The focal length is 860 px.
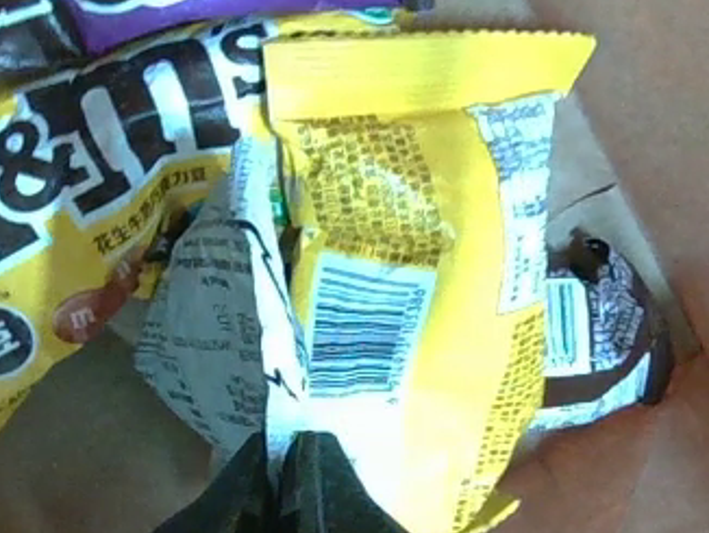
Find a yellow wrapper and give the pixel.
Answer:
[407,286]

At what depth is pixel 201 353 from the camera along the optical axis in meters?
0.147

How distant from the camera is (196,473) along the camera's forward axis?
0.670 ft

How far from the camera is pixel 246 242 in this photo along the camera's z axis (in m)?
0.136

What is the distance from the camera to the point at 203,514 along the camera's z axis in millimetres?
97
